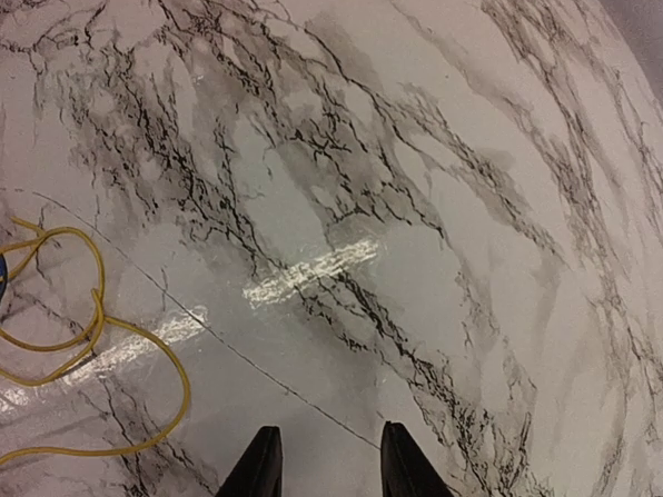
- nearer to lens (pixel (333, 22) / pixel (36, 262)): pixel (36, 262)
- closer to camera (pixel (436, 326) vs pixel (138, 478)): pixel (138, 478)
- lens-to-pixel (396, 2) distance: 0.19 m
